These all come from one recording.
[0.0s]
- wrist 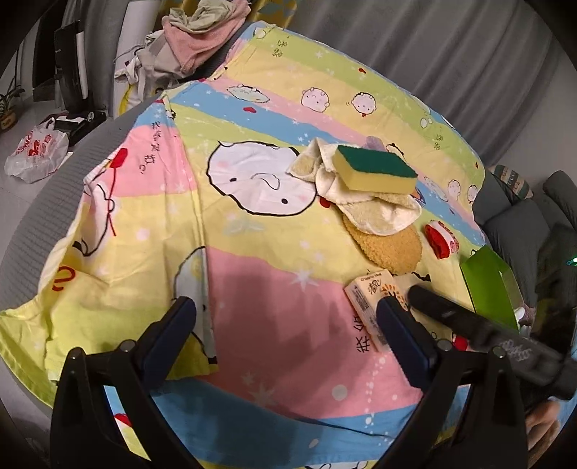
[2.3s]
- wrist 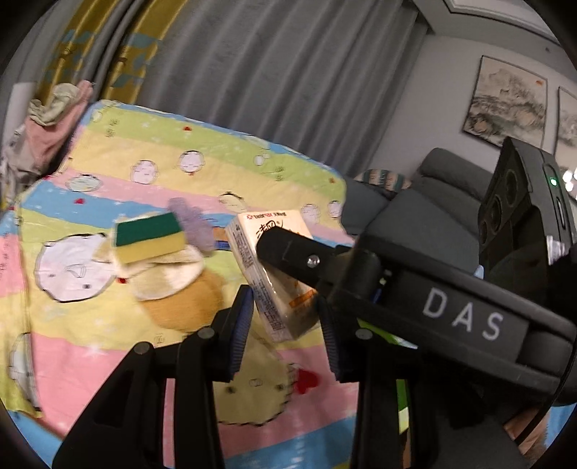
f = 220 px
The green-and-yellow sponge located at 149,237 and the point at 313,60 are 125cm apart.
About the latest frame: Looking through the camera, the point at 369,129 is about 138cm away.
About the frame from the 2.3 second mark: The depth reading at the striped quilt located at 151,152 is 50cm.
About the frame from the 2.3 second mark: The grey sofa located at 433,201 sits 93cm from the camera.
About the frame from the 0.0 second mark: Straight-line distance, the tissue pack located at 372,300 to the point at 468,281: 29cm.
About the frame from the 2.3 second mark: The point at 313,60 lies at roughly 94cm from the camera.
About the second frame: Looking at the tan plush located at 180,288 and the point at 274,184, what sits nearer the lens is the tan plush located at 180,288.
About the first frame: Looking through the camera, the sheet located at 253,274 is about 18cm away.
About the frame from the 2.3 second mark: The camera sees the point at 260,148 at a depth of 72cm.
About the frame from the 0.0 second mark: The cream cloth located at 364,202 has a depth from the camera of 26cm.
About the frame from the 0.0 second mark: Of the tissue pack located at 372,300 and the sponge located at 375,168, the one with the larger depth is the sponge.
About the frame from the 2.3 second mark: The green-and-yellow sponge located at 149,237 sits 22cm from the camera.
